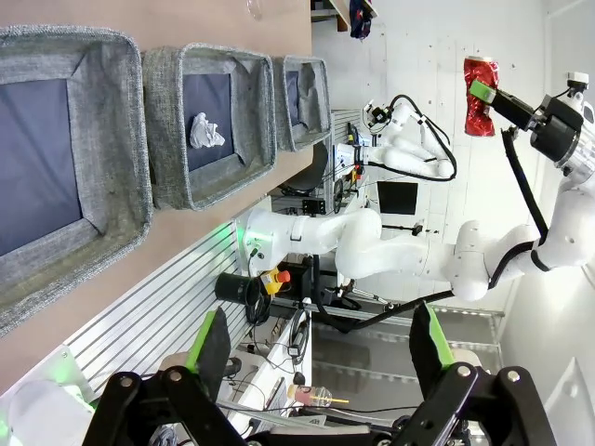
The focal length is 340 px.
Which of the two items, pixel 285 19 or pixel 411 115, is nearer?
pixel 285 19

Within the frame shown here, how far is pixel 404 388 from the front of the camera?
315.7cm

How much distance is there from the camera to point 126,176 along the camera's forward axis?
1.091ft

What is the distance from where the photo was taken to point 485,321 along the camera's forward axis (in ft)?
12.28

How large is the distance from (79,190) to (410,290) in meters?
4.08

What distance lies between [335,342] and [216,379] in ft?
13.25

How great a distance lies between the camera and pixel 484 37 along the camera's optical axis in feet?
8.56

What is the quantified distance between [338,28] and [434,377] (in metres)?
3.44

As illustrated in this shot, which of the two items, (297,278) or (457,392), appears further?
(297,278)

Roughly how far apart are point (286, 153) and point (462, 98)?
2.86 m

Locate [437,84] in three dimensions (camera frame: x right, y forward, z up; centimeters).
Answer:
(136.5, 298.1, 143.8)

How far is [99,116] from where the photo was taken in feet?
1.04

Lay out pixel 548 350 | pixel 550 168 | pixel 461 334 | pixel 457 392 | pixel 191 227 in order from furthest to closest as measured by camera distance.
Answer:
pixel 461 334 > pixel 550 168 > pixel 548 350 > pixel 191 227 > pixel 457 392

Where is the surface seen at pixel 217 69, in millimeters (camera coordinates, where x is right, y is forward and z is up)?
(-147, 532, 277)

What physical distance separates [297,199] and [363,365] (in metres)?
2.31

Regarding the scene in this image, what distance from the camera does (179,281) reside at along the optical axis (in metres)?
0.76

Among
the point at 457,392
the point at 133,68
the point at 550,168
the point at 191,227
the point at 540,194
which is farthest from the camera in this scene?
the point at 540,194

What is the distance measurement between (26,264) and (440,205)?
367.9 centimetres

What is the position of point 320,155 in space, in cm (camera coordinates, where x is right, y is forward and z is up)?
(9.8, 169.6, 36.8)

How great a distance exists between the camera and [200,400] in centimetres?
8.4

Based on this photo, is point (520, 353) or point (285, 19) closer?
point (285, 19)

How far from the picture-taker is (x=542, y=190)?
2.88 m

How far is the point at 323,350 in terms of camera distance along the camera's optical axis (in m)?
3.81
